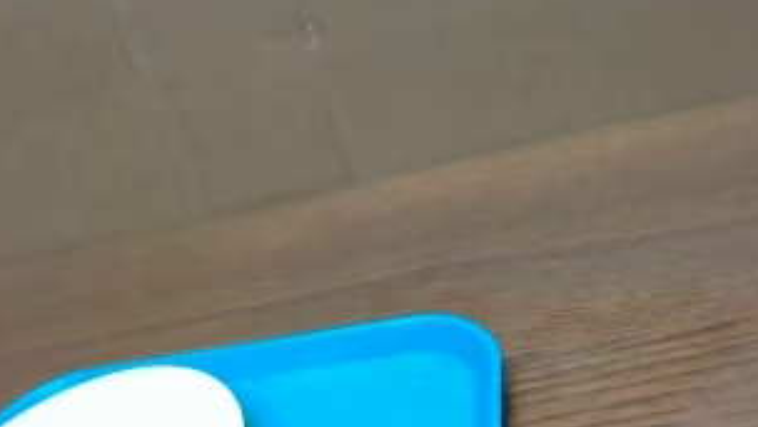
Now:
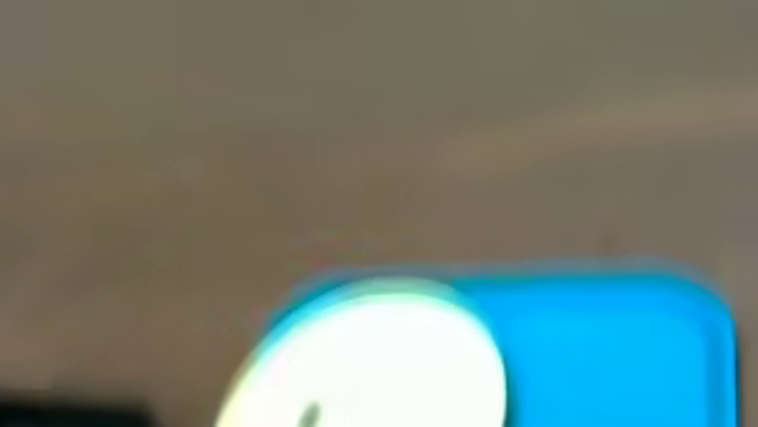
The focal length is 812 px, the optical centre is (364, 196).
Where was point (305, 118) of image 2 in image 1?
[74, 219]
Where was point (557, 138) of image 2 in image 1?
[334, 214]
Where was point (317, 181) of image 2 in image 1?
[78, 278]
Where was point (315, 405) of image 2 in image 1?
out of view
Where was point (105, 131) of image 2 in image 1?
out of view
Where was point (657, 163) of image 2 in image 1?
[430, 223]
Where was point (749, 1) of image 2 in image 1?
[510, 67]
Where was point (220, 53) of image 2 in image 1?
out of view
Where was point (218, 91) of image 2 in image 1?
out of view
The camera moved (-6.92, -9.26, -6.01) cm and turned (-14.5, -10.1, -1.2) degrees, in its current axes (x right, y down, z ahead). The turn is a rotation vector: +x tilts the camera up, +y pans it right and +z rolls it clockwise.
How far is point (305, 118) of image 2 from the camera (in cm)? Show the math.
In image 1: (74, 219)
Lens distortion: small
With the camera's turn undone = (74, 219) rotated by (14.5, 10.1, 1.2) degrees = (224, 9)
Disparity in y = 9 - 118 = -109 px
Pixels from centre = 9 - 196 = -187 px
Depth = (focal length * move down - pixels from centre * move ahead) / disparity = (812 * (-9.26) - (-187) * (-6.01)) / (-109) = (-7519.12 - 1123.87) / (-109) = -8642.99 / (-109) = 79.3 cm
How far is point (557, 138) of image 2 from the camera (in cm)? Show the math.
In image 1: (334, 214)
Lens distortion: small
With the camera's turn undone = (334, 214) rotated by (14.5, 10.1, 1.2) degrees = (482, 5)
Disparity in y = 5 - 138 = -133 px
Pixels from centre = 5 - 196 = -191 px
Depth = (focal length * move down - pixels from centre * move ahead) / disparity = (812 * (-9.26) - (-191) * (-6.01)) / (-133) = (-7519.12 - 1147.91) / (-133) = -8667.03 / (-133) = 65.2 cm
